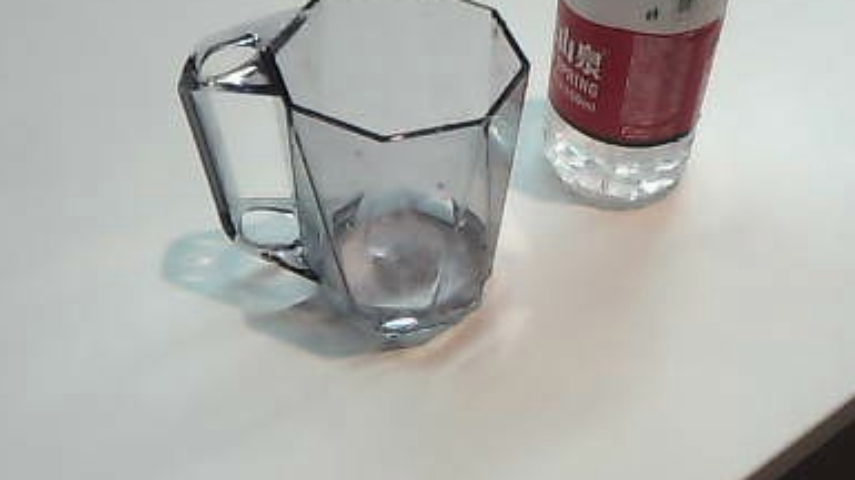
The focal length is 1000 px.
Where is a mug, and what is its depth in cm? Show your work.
Position in the image: (403, 216)
Edge pixels: (190, 120), (508, 182)
Apparent size = sqrt((508 - 190)^2 + (182 - 120)^2) = 324 px
True size: about 10.4 cm
Distance from the camera = focal length * true size / apparent size = 1000 * 10.4 / 324 = 32.1 cm
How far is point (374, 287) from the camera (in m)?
0.35
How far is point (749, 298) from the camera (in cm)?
39.4
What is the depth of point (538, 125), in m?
0.46
